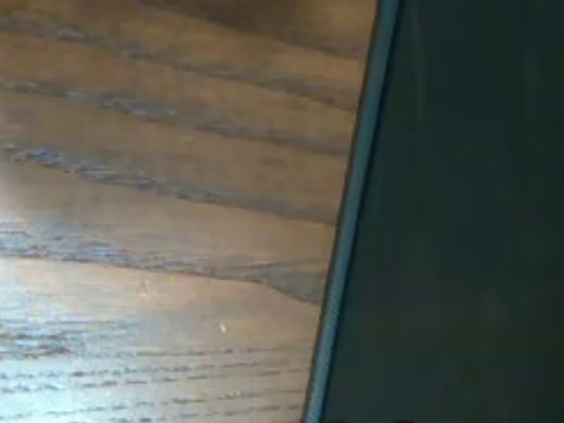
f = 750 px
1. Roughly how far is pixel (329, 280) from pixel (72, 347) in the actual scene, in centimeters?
5.2
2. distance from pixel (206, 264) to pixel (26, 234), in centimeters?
3.3
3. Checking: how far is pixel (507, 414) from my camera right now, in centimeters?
10.7
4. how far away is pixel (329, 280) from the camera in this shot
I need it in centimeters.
15.9
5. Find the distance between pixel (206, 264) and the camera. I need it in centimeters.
15.0
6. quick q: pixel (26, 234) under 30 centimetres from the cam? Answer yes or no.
yes
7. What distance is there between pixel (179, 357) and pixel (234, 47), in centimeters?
6.3
